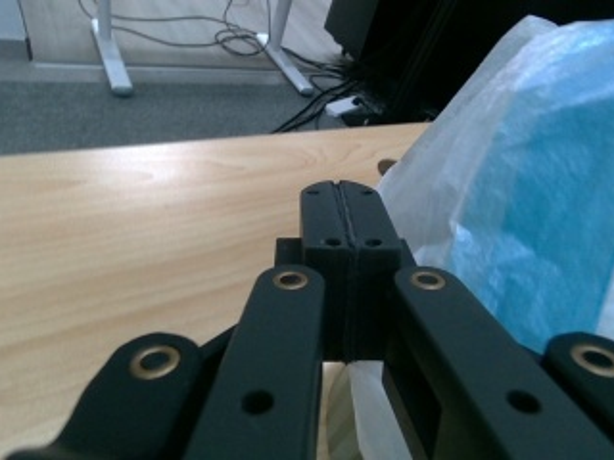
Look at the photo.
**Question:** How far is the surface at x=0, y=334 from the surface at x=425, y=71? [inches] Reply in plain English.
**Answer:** About 61.6 in.

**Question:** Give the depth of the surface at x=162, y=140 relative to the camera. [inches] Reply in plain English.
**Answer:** Estimated at 52.8 in.

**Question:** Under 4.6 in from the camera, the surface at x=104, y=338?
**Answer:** No.

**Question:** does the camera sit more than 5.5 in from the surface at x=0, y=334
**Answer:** Yes.

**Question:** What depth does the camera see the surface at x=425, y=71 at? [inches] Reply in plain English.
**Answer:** 60.1 in, roughly.

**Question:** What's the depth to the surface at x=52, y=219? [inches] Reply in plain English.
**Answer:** It's 11.7 in away.

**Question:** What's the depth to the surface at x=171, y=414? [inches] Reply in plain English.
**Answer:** Looks like 2.0 in.

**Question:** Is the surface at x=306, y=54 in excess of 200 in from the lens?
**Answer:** No.

